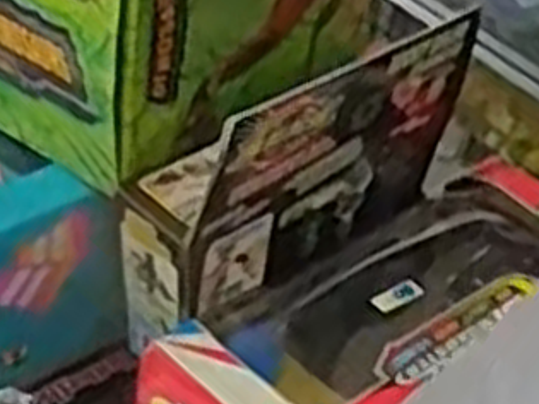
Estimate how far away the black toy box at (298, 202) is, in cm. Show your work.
Opposite edges: (122, 276), (471, 58)
Actual size ≈ 15.6 cm
Apparent size = √((471 - 122)² + (276 - 58)²) = 411 px
Focal length ≈ 1260 px
Distance = focal length × actual size / apparent size = 1260 × 15.6 / 411 = 47.8 cm
